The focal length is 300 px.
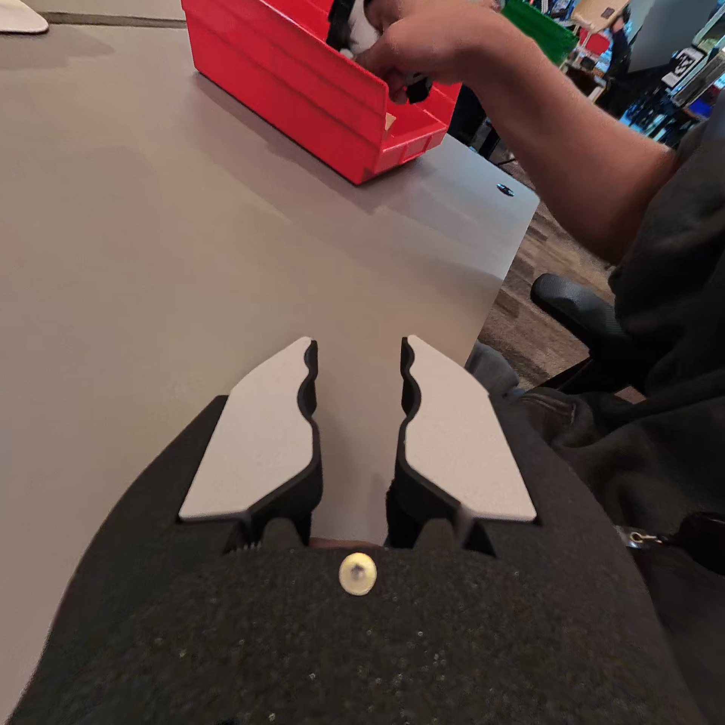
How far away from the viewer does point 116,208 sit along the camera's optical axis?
0.781 feet

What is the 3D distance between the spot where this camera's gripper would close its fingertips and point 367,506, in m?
0.107

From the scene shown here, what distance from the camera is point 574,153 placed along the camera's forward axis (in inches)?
11.54

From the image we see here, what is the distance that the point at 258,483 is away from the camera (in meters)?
0.067

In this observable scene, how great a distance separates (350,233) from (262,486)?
303mm

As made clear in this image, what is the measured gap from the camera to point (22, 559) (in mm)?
128

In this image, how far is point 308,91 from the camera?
0.323 metres

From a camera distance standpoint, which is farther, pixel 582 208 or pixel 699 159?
pixel 582 208

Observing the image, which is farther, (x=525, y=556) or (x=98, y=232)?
(x=98, y=232)

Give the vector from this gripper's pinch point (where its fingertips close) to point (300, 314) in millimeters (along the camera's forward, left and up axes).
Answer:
(102, 49, 29)

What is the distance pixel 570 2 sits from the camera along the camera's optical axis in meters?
2.174

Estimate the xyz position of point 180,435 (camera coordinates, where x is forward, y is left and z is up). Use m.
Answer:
(0.079, 0.047, -0.019)

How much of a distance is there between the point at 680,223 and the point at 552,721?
0.375m

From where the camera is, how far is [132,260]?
219 millimetres

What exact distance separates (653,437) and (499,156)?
11.030ft

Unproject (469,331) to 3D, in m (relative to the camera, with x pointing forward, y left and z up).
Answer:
(0.303, -0.107, 0.031)

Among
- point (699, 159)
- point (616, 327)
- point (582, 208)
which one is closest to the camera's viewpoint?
point (699, 159)

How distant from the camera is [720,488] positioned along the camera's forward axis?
0.641ft

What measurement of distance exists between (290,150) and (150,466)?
40.8cm

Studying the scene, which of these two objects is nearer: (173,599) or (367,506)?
(173,599)

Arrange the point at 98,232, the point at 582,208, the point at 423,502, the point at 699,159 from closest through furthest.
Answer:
the point at 423,502, the point at 98,232, the point at 699,159, the point at 582,208

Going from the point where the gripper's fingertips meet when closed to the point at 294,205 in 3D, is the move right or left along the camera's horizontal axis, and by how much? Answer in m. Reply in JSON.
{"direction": "left", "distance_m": 0.069}

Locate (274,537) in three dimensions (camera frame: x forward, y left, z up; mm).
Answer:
(57, 16, -33)

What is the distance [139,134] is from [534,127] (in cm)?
37.8

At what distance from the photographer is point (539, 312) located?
1.654 m

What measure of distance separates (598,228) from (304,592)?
0.420 metres

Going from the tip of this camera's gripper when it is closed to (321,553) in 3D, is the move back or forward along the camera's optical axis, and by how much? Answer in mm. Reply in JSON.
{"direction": "back", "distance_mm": 92}
